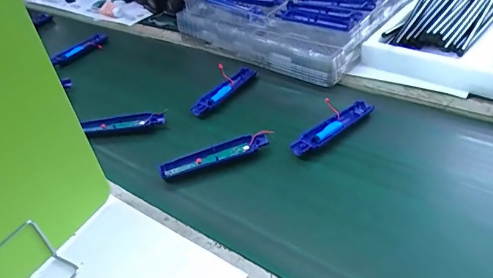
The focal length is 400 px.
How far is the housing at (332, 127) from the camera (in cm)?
65.3
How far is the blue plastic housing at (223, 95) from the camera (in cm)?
77.8
